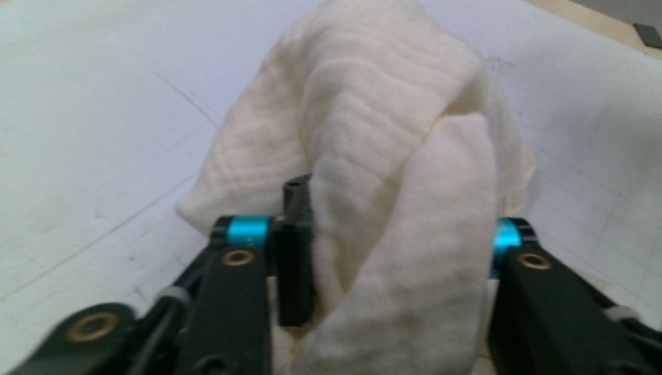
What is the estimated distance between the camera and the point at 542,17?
1.053 feet

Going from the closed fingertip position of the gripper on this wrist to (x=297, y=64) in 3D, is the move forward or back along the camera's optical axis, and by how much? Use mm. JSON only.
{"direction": "forward", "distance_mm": 21}

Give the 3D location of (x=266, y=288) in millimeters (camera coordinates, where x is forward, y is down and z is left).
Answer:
(64, 19, 12)

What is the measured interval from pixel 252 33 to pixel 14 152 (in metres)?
0.17

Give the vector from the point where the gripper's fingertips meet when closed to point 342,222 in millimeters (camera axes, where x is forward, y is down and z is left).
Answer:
(-24, 2, 7)

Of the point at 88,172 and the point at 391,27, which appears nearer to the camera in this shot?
the point at 391,27

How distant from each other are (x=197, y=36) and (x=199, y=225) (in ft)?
0.54

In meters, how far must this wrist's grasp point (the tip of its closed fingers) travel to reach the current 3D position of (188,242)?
0.09

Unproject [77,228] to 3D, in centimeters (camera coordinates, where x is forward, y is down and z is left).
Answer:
(15.7, 1.9, 11.9)

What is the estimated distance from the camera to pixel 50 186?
0.553 ft

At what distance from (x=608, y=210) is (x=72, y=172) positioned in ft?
0.96

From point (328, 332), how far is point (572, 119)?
0.25m

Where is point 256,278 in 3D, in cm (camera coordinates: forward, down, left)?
(6.6, 1.8, 1.4)

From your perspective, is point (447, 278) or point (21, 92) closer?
point (447, 278)

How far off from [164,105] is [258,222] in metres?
0.16

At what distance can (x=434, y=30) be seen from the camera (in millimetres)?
107

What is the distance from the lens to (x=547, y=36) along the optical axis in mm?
302

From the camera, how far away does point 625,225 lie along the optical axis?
0.612 feet

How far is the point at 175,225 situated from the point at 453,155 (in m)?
0.14

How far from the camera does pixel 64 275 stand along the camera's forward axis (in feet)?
0.47

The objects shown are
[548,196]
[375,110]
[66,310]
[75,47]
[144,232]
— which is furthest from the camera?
[75,47]

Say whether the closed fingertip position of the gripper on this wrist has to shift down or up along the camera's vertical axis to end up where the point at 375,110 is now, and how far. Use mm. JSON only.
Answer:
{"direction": "up", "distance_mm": 28}

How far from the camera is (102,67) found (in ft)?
0.73

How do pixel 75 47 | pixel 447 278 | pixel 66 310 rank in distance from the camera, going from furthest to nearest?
pixel 75 47 > pixel 66 310 > pixel 447 278

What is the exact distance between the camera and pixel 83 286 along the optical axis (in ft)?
0.47

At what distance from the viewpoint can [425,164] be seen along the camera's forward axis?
7.8 centimetres

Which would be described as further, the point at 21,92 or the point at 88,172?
the point at 21,92
